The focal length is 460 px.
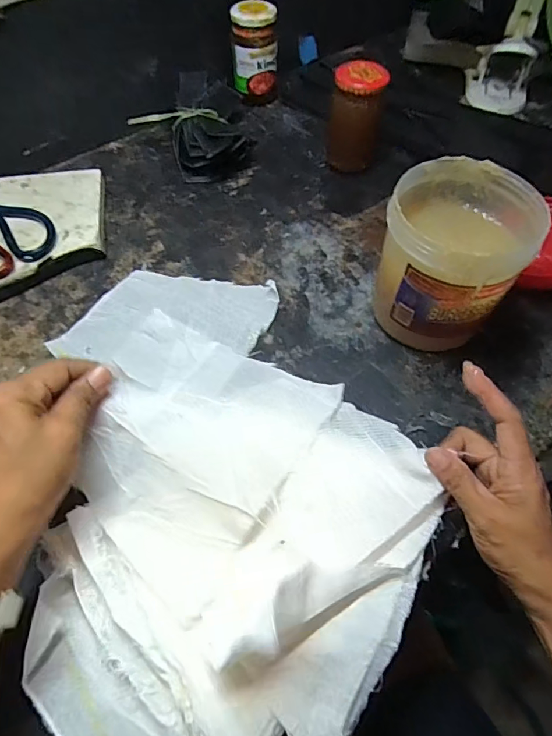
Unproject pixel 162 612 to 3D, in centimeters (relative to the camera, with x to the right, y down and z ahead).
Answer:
(-7.1, 15.3, 28.8)

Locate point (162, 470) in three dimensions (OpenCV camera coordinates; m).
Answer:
(-0.078, 0.071, 0.316)

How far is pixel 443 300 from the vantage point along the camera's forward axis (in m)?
0.37

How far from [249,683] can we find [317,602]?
6.1 centimetres

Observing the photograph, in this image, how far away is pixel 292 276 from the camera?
0.49 metres

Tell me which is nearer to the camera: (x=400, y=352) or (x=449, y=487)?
(x=449, y=487)

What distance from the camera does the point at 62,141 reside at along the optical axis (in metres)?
0.59

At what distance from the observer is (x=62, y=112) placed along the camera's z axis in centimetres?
57.0

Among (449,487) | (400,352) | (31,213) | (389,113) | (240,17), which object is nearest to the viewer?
(449,487)

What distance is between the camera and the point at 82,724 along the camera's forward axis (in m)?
0.27

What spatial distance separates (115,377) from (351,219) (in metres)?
0.34

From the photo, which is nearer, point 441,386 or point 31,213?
point 441,386

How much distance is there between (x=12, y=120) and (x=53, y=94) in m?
0.06

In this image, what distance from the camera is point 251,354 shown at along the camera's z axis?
0.44 metres

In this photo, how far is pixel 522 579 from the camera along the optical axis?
0.958 feet

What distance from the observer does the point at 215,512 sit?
1.028 feet

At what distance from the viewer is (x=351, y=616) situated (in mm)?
305

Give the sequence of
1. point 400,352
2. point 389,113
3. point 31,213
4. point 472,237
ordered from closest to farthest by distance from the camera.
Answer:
point 472,237, point 400,352, point 31,213, point 389,113

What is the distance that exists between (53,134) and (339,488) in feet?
1.84

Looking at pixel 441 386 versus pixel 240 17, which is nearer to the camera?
pixel 441 386

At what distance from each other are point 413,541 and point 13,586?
250 millimetres

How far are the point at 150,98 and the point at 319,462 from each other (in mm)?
572

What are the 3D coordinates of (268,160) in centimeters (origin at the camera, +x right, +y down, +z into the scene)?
(-1.0, -26.9, 59.7)
